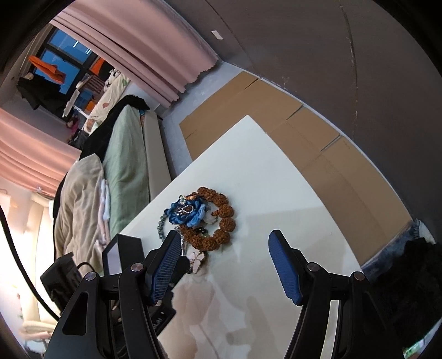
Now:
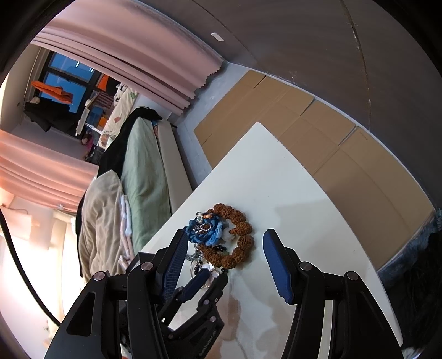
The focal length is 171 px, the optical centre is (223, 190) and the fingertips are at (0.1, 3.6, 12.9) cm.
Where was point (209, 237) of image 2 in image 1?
[191, 218]
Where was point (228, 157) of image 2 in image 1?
[215, 145]
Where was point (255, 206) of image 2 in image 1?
[239, 191]
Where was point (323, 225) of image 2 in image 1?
[310, 218]
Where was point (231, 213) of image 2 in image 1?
[215, 196]
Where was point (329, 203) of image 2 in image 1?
[317, 199]
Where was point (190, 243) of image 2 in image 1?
[170, 226]
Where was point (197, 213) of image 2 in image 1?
[179, 197]
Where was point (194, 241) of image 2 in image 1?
[175, 222]
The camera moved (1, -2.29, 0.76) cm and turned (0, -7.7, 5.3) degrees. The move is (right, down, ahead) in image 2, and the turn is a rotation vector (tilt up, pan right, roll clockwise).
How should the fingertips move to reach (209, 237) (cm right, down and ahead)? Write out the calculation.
Match in image 1: (191, 218)
Lens distortion: small
Without the rotation = (191, 218) rotated by (0, 7.7, -5.3) degrees = (217, 219)
Disparity in y = 219 - 237 = -18 px
Pixels from centre = 219 - 190 = 29 px
Depth = (focal length * move down - pixels from centre * move ahead) / disparity = (171 * (-2.29) - 29 * 0.76) / (-18) = (-391.59 - 22.04) / (-18) = -413.63 / (-18) = 23.0 cm
Right of the camera: about -2.0 cm
Down from the camera: about 6.6 cm
From the fingertips = (right, down, depth) - fingertips = (-2.0, 6.6, 23.0) - (0.1, 3.6, 12.9) = (-2.1, 3.0, 10.1) cm
Would closing now pinch that exact spot? no
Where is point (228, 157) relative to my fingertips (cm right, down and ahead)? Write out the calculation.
Match in image 1: (215, 145)
Lens distortion: too large to triangulate
Depth by eye: about 27.3 cm
Right of the camera = (x - centre x) * depth / focal length = (228 - 223) * 27.3 / 171 = 0.8 cm
Down from the camera = (y - centre y) * depth / focal length = (157 - 190) * 27.3 / 171 = -5.3 cm
From the fingertips = (right, down, depth) - fingertips = (0.8, -5.3, 27.3) - (0.1, 3.6, 12.9) = (0.7, -8.9, 14.4) cm
Would closing now pinch that exact spot? no
